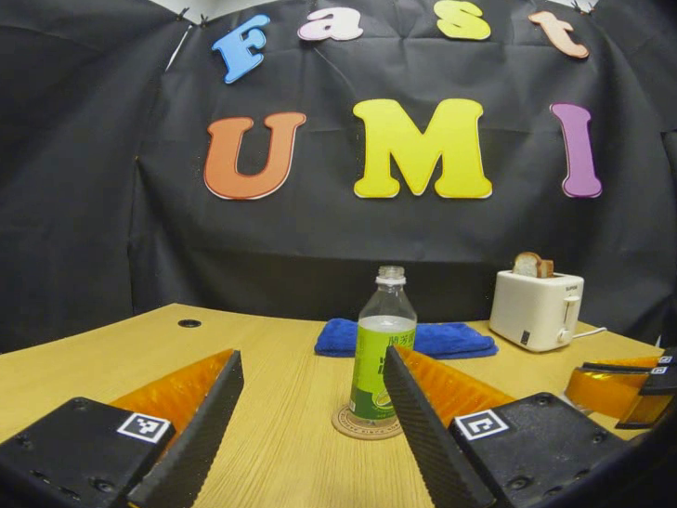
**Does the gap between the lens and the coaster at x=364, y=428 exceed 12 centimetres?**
yes

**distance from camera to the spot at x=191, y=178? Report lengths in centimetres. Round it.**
73 centimetres.

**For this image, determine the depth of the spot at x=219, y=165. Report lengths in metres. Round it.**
Somewhere near 0.72 metres.

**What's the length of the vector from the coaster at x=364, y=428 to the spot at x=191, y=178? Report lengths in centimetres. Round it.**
It's about 78 centimetres.

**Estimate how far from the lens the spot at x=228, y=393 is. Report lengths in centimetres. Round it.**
I'd say 11 centimetres.

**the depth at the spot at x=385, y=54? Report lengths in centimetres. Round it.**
The camera is 65 centimetres from the spot at x=385, y=54.

